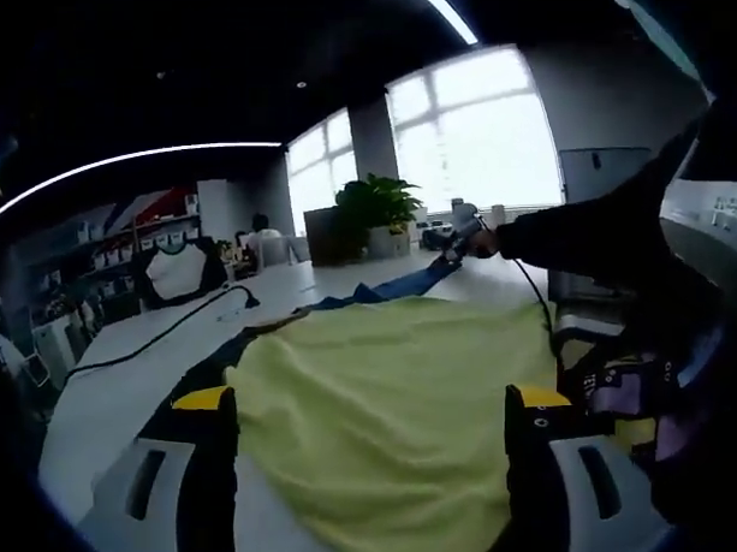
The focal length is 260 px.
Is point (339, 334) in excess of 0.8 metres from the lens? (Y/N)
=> N.
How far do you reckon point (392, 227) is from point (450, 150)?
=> Somewhere around 185.0 centimetres.
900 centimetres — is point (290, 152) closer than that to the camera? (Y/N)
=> Y.
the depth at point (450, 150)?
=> That's 232.4 centimetres.
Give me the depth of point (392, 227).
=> Roughly 104.8 centimetres from the viewpoint.
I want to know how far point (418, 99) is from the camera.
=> Close to 232.7 centimetres.
